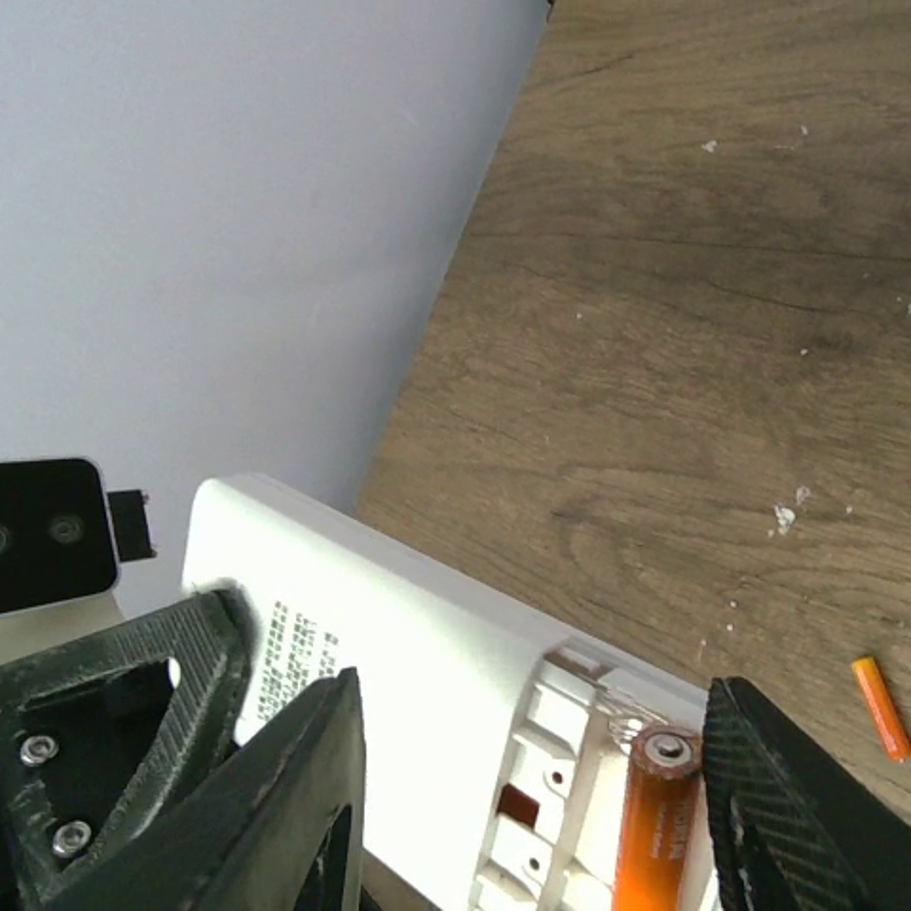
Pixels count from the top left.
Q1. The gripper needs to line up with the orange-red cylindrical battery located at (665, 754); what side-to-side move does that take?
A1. 14mm to the right

